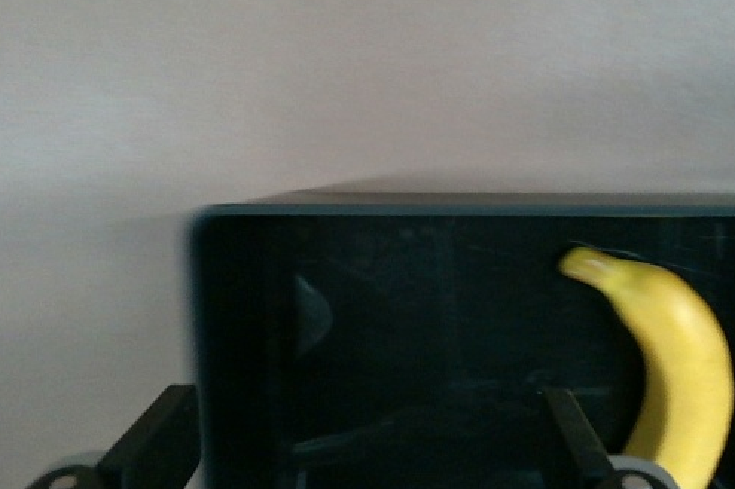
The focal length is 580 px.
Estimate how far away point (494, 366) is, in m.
0.323
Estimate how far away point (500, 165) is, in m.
0.307
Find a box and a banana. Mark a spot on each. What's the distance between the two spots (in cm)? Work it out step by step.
Box: pixel (381, 335), depth ≈ 32.0 cm
Banana: pixel (679, 433), depth ≈ 28.7 cm
Difference in the image plane ≈ 15.6 cm
Depth difference = 32.0 - 28.7 = 3.3 cm
Straight-line distance = √(difference in the image plane² + depth difference²) = √(15.6² + 3.3²) = 15.9 cm
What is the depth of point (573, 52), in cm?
29.9
